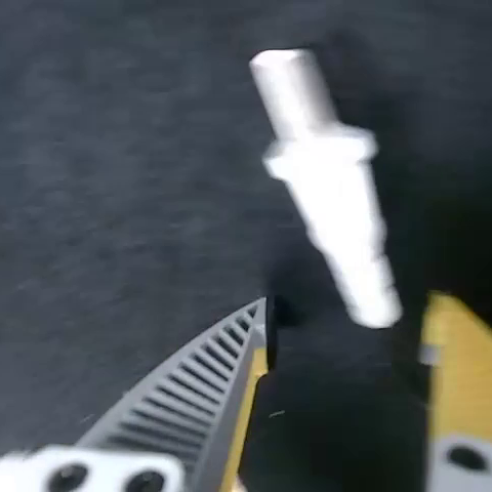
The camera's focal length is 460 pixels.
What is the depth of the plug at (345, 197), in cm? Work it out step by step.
True size: about 6.3 cm
Edge pixels: (262, 52), (394, 283)
Apparent size = sqrt((394 - 262)^2 + (283 - 52)^2) = 266 px
Distance from the camera = focal length * true size / apparent size = 460 * 6.3 / 266 = 10.9 cm
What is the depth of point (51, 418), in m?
0.167
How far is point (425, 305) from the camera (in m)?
0.121
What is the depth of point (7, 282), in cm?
13.5
